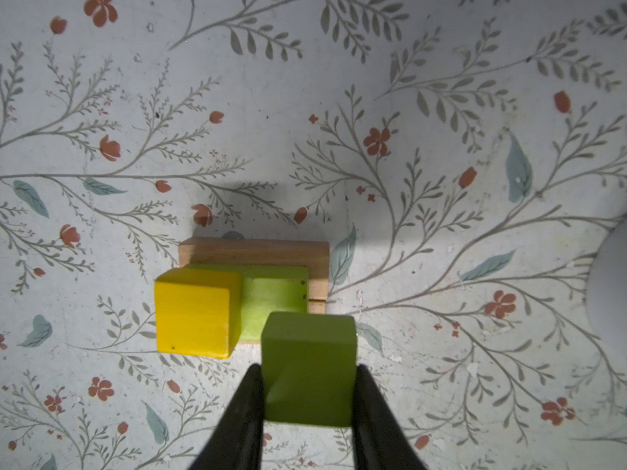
How far does the camera sit from the yellow cube at pixel <194, 314> in cm? A rough figure will do. 10
How far does the camera sit from the surface at <78, 358> in cm? A rough figure will do. 16
How far does the camera sit from the lime-green cube at pixel <310, 357> in cm? A rough figure will do. 8
How far does the camera sit from the lime-green bar at pixel <276, 292> in cm? A rough figure will do. 11
How far does the camera sit from the surface at <43, 229> in cm? A rough figure will do. 14
How far does the camera sit from the surface at <403, 197> in cm? A rough figure will do. 13
Camera distance of the surface at <401, 352> in cm? A rough figure will do. 15
